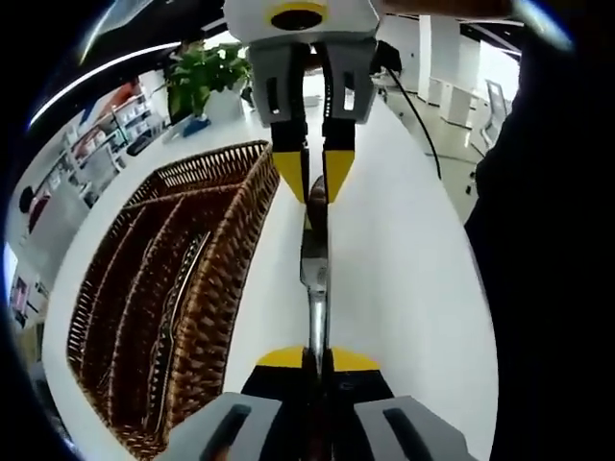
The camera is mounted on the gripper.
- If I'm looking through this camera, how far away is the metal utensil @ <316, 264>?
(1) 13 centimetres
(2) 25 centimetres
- (1) 13 centimetres
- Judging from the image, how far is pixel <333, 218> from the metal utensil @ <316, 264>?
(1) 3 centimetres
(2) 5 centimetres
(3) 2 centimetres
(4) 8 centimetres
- (4) 8 centimetres
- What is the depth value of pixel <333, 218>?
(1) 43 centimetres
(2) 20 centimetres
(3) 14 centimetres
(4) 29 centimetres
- (2) 20 centimetres
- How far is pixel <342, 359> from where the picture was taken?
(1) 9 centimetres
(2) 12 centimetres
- (1) 9 centimetres
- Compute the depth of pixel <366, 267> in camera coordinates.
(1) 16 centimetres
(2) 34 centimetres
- (1) 16 centimetres
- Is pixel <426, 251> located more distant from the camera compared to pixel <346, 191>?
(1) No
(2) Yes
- (1) No
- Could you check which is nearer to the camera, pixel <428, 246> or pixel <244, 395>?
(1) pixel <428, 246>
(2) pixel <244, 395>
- (2) pixel <244, 395>
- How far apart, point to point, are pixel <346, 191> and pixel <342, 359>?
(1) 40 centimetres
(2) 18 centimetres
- (2) 18 centimetres
